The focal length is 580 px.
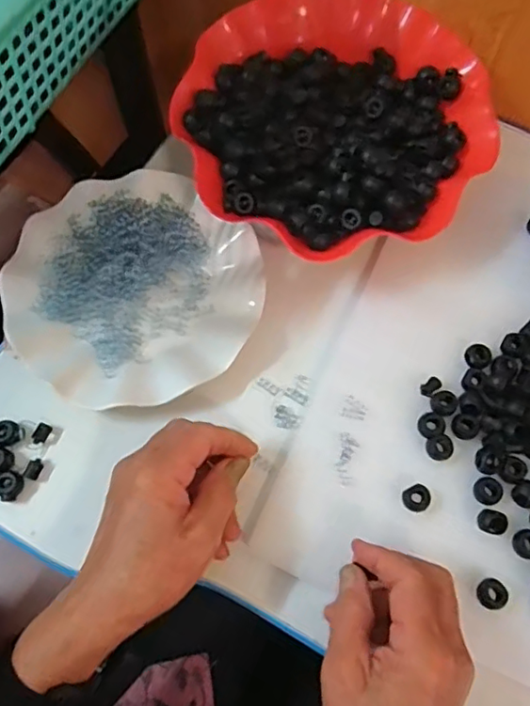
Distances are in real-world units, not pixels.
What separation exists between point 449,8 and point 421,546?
400 mm

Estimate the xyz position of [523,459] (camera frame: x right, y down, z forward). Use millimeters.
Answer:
(172, 71, 381)

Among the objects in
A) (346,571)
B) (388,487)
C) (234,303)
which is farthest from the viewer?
(234,303)

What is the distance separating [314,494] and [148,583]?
0.405 ft

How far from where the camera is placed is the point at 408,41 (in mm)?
462

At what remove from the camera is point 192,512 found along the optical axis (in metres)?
0.318

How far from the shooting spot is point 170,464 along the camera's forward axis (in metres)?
0.312

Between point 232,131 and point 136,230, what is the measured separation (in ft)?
0.324

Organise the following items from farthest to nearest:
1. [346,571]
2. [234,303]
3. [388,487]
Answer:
[234,303] > [388,487] > [346,571]

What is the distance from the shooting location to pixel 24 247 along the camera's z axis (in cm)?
42.9

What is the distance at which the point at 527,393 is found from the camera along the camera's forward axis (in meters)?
0.387

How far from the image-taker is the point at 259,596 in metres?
0.354

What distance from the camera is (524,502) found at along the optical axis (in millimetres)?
362

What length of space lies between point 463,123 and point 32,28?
0.973 feet

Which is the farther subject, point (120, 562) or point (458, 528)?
point (458, 528)

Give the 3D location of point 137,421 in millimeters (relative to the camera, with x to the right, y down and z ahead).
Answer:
(-87, 47, 394)

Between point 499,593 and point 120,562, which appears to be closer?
point 120,562

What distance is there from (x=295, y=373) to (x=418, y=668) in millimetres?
206

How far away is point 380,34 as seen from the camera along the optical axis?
1.521 feet

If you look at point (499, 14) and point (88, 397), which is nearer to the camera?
point (88, 397)

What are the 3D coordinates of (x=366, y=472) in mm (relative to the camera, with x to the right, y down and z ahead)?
(67, 78, 375)

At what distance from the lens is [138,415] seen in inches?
15.52

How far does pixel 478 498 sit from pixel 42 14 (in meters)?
0.378
